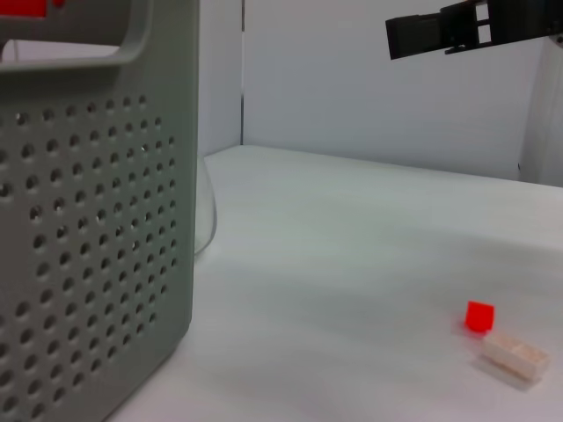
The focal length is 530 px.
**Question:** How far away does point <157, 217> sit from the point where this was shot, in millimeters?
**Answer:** About 243 millimeters.

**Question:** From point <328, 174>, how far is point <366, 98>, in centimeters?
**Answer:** About 14.2 centimeters.

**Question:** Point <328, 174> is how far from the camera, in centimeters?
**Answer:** About 66.2 centimeters.

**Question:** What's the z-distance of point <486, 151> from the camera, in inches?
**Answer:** About 27.5 inches.

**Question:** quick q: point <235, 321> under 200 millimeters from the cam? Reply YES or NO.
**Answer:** NO.

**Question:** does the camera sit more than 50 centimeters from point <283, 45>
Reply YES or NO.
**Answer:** YES.

